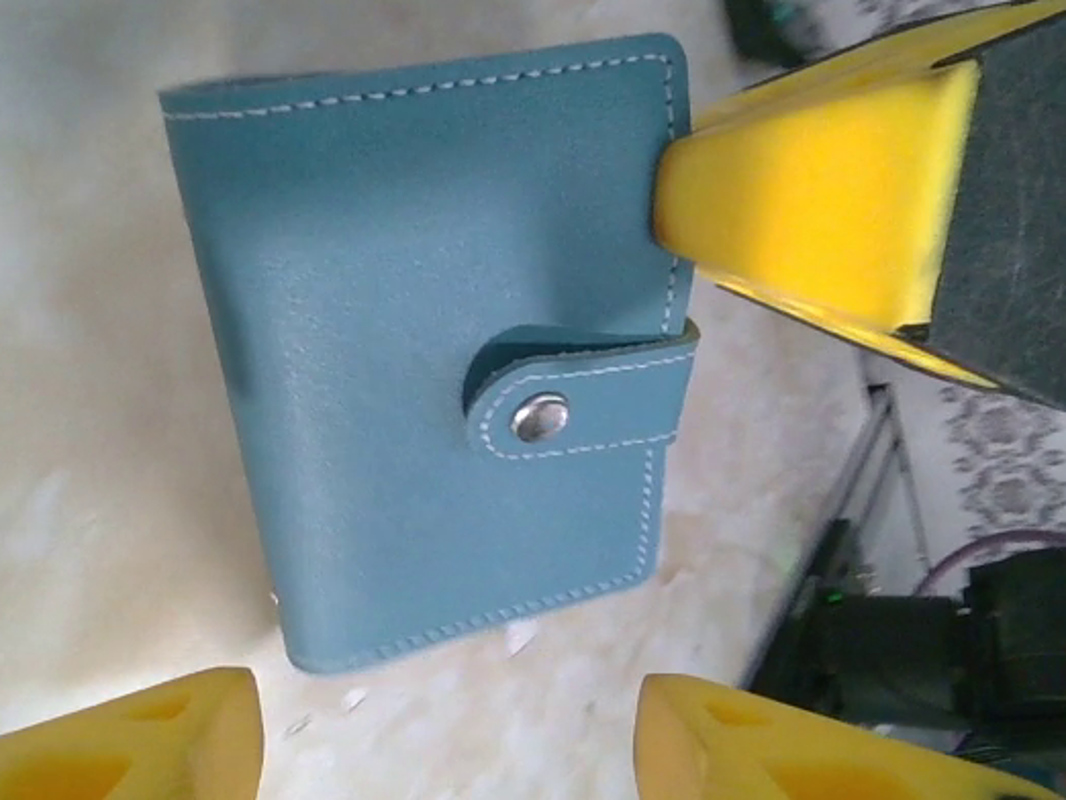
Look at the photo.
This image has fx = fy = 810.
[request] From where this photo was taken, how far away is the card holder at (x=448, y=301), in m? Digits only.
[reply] 0.11
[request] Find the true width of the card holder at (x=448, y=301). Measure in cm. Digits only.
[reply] 7
